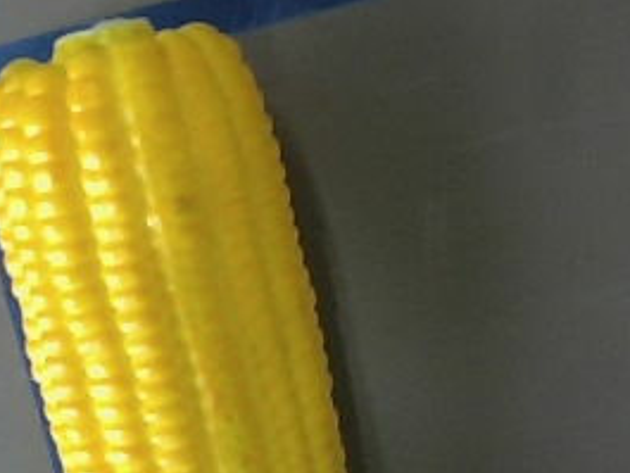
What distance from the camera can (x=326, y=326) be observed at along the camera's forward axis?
0.23m

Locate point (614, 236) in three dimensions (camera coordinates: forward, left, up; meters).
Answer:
(0.226, -0.060, 0.000)

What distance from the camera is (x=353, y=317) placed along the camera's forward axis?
22.6 centimetres

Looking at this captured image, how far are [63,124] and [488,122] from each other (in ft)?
0.29

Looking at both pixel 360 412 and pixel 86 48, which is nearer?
pixel 86 48

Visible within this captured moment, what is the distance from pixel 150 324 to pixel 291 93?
0.199 ft

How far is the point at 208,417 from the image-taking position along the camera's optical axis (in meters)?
0.18

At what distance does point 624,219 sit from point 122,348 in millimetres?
105

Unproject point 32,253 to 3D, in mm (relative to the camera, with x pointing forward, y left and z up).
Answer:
(183, 47, -3)

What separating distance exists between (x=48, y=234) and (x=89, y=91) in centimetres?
2.4

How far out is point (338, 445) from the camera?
0.20 meters

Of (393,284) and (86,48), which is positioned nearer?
(86,48)

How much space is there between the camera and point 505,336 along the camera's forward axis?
0.23 m

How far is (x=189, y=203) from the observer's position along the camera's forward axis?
0.18 meters

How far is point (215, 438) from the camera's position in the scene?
0.605 feet

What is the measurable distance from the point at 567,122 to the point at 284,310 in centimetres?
7.2

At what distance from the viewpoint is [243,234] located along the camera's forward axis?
0.18 m

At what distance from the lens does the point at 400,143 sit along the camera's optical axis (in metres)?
0.22

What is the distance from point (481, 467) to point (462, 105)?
0.07 meters

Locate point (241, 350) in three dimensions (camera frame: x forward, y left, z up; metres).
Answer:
(0.186, 0.012, -0.019)
